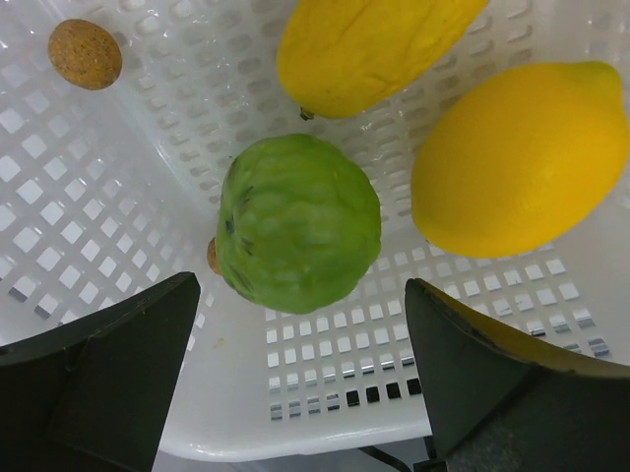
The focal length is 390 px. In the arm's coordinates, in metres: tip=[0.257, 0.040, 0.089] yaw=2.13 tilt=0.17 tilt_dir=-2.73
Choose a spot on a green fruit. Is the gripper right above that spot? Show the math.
Green fruit: at (297, 222)
Where the gripper would land: (300, 284)
Gap right in the picture ≈ 0.000 m
Gap up in the picture ≈ 0.024 m
Picture right, in the arm's axes = (cos(yaw), sin(yaw)) = (cos(2.13), sin(2.13)) = (-0.531, 0.848)
Picture up, in the arm's axes = (-sin(yaw), cos(yaw)) = (-0.848, -0.531)
Move = gap right × picture right + gap up × picture up = 0.000 × (-0.531, 0.848) + 0.024 × (-0.848, -0.531) = (-0.020, -0.013) m
Goal = tip + move = (0.257, 0.040) + (-0.020, -0.013) = (0.237, 0.027) m
Length of the move = √((-0.020)² + (-0.013)²) = 0.024 m
Lined up (within 0.02 m)? 0.024 ≥ 0.02, so no
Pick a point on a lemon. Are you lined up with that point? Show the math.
Lemon: at (517, 158)
Where the gripper would land: (300, 284)
Gap right in the picture ≈ 0.077 m
Gap up in the picture ≈ 0.044 m
Picture right, in the arm's axes = (cos(yaw), sin(yaw)) = (cos(2.13), sin(2.13)) = (-0.531, 0.848)
Picture up, in the arm's axes = (-sin(yaw), cos(yaw)) = (-0.848, -0.531)
Move = gap right × picture right + gap up × picture up = 0.077 × (-0.531, 0.848) + 0.044 × (-0.848, -0.531) = (-0.078, 0.042) m
Goal = tip + move = (0.257, 0.040) + (-0.078, 0.042) = (0.179, 0.082) m
Length of the move = √((-0.078)² + 0.042²) = 0.089 m
Lined up (within 0.02 m)? 0.089 ≥ 0.02, so no
